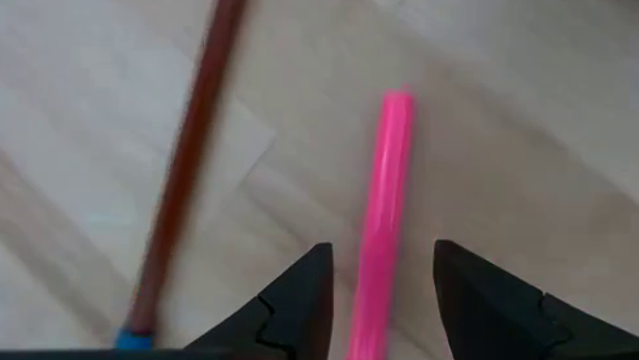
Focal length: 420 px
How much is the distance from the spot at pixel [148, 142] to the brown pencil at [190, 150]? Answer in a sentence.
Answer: A straight line from the spot at pixel [148, 142] to the brown pencil at [190, 150] would be 0.7 inches long.
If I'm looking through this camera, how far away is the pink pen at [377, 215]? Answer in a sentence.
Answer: Measured from the camera, the pink pen at [377, 215] is 4.9 inches away.
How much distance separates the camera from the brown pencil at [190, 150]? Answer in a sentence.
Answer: In this image, the depth of the brown pencil at [190, 150] is roughly 5.7 inches.
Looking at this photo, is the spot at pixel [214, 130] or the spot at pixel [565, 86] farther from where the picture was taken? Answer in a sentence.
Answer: Seen from the camera, of the spot at pixel [214, 130] and the spot at pixel [565, 86] the further one is the spot at pixel [214, 130].
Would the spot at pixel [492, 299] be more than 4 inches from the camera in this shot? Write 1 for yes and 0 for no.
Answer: 0
